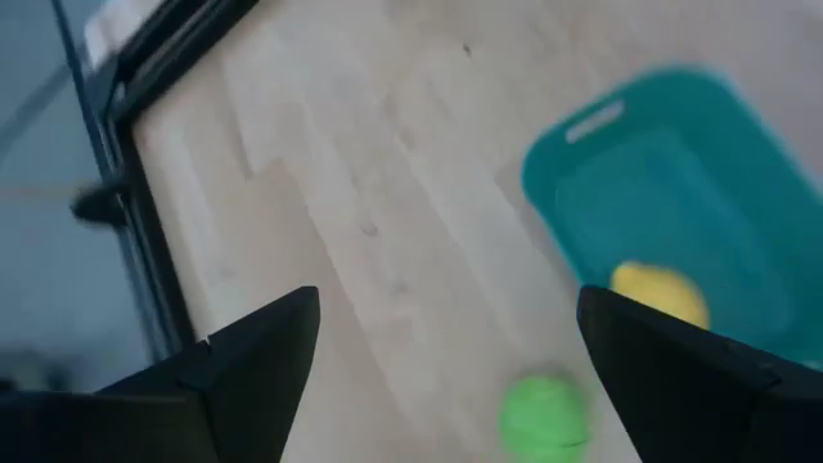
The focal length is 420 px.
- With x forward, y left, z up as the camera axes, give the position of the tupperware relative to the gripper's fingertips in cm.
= (12.5, -14.2, 5.0)
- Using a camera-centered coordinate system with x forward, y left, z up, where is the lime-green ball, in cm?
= (21.8, -6.8, -9.4)
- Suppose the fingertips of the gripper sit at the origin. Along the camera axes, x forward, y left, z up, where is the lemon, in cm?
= (9.1, -10.8, -1.0)
